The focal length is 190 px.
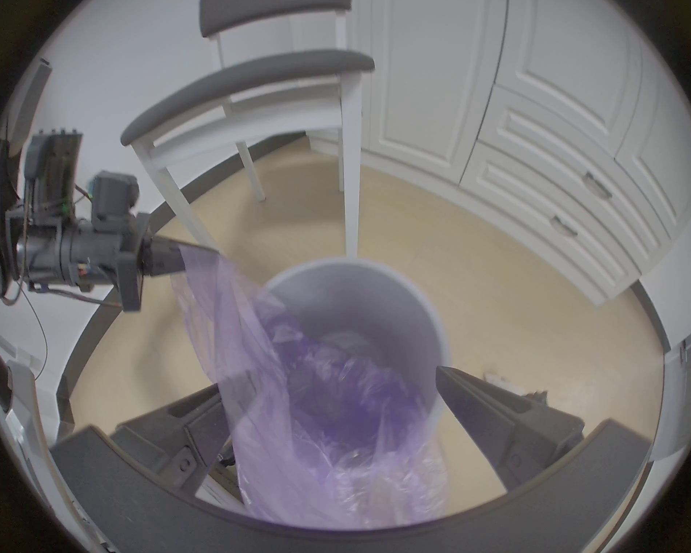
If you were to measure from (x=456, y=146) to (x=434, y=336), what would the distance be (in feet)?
2.11

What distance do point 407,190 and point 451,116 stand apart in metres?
0.32

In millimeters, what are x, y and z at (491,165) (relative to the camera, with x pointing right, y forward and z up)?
(468, 455, 356)

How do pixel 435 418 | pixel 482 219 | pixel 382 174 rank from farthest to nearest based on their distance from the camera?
pixel 382 174
pixel 482 219
pixel 435 418

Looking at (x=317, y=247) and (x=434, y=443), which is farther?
(x=317, y=247)

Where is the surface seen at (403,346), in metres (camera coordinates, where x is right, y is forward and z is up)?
(0.080, 0.243, -0.096)

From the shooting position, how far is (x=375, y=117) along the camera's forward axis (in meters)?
0.59

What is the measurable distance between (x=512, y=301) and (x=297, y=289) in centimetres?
58.6

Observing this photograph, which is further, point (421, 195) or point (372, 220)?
point (421, 195)

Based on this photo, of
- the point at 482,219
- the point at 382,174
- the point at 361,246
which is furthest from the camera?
the point at 382,174

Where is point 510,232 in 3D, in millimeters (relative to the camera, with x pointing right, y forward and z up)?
(627, 564, 167)

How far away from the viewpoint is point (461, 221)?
0.61 metres

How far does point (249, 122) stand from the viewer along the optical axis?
184 mm

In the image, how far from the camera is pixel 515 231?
1.795 ft

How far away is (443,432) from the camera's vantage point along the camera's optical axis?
29.3 cm

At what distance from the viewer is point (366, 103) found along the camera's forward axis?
0.56 m

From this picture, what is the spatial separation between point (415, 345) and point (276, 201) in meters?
0.70

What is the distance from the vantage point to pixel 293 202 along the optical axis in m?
0.67

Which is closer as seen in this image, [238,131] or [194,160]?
[238,131]

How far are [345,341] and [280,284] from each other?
0.727 ft

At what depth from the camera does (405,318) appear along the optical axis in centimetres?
22.7

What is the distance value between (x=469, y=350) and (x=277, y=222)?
2.227 feet

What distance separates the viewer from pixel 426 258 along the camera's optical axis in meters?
0.52
